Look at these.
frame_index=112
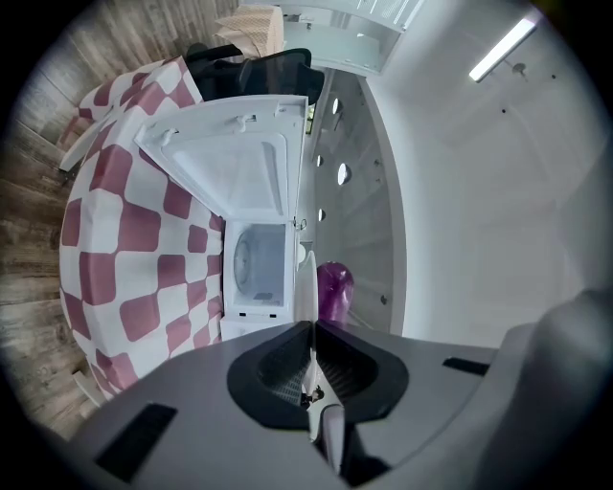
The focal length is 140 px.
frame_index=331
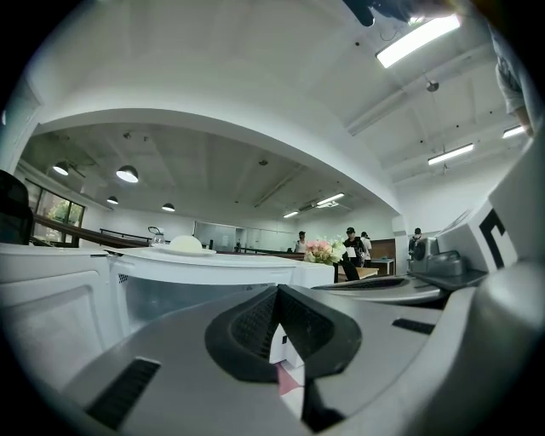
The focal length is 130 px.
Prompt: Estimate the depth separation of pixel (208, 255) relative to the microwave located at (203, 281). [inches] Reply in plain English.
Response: Roughly 2.8 inches.

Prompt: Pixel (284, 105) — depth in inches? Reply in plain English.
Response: Looks like 58.3 inches.

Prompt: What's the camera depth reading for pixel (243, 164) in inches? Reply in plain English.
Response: I'd say 123.6 inches.

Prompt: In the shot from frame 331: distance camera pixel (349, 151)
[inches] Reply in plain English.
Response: Approximately 81.2 inches.

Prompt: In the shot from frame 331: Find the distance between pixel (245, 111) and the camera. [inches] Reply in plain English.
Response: That's 45.2 inches.

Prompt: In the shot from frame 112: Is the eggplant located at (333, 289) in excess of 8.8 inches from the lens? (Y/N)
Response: N.

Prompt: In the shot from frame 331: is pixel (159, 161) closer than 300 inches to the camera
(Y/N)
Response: Y.

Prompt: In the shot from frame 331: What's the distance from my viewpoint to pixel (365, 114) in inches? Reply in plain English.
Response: Close to 63.8 inches.

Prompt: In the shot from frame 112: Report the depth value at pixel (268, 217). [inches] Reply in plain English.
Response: 16.8 inches from the camera.

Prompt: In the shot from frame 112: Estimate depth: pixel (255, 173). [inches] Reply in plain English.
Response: Maybe 8.4 inches.

